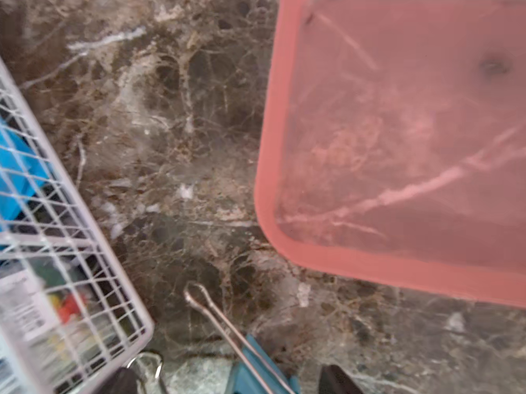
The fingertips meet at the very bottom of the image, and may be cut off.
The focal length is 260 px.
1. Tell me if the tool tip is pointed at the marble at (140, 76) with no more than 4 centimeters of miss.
Nope.
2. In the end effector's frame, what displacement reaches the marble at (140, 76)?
4.8 centimeters to the left; 9.5 centimeters up; 10.2 centimeters forward.
